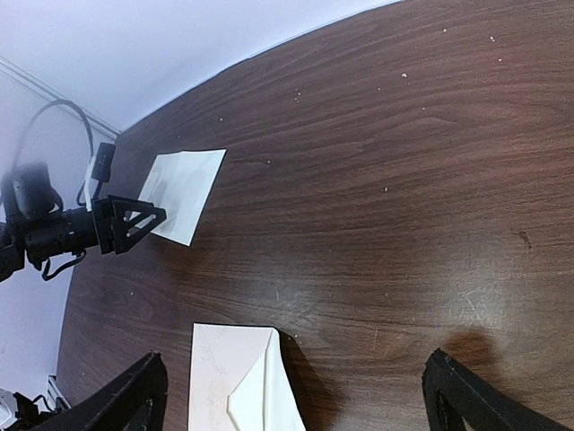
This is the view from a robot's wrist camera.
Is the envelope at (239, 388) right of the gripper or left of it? left
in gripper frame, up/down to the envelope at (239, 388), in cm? down 16.8
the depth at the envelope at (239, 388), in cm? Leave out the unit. 25.6
